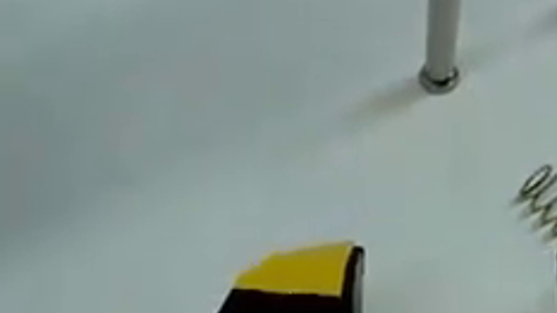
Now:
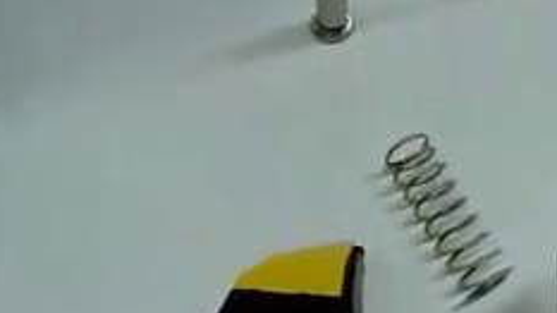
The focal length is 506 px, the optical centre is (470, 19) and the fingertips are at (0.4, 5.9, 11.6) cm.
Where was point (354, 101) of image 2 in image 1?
[476, 145]
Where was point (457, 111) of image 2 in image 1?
out of view
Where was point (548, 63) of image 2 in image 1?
out of view
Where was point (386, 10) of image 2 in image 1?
[476, 55]
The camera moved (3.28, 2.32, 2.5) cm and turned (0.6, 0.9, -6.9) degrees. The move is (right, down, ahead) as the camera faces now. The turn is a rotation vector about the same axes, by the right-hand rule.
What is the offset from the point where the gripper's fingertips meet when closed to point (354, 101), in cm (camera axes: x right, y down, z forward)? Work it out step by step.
In image 1: (476, 145)
Lens distortion: small
Corrected for the turn = (476, 145) rotated by (-0.6, -0.9, 6.9) degrees = (453, 150)
Shift in x = 453 - 354 = 99 px
Pixels from centre = 453 - 470 = -17 px
Depth = (focal length × move right - pixels from centre × move ahead) / shift = (506 × 3.28 - (-17) × 2.5) / 99 = (1659.68 - (-42.5)) / 99 = 1702.18 / 99 = 17.2 cm
Right of the camera = (x - centre x) × depth / focal length = (354 - 470) × 17.2 / 506 = -3.9 cm
Down from the camera = (y - centre y) × depth / focal length = (101 - 19) × 17.2 / 506 = 2.8 cm
From the fingertips = (right, down, depth) - fingertips = (-3.9, 2.8, 17.2) - (0.4, 5.9, 11.6) = (-4.3, -3.1, 5.6) cm
Would the fingertips close on that exact spot? no
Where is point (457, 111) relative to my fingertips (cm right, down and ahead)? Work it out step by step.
In image 1: out of view, so can't triangulate
Estimated depth ≈ 17.5 cm
Right of the camera = (x - centre x) × depth / focal length = (457 - 470) × 17.5 / 506 = -0.4 cm
Down from the camera = (y - centre y) × depth / focal length = (111 - 19) × 17.5 / 506 = 3.2 cm
From the fingertips = (right, down, depth) - fingertips = (-0.4, 3.2, 17.5) - (0.4, 5.9, 11.6) = (-0.8, -2.7, 5.9) cm
Would the fingertips close on that exact spot? no
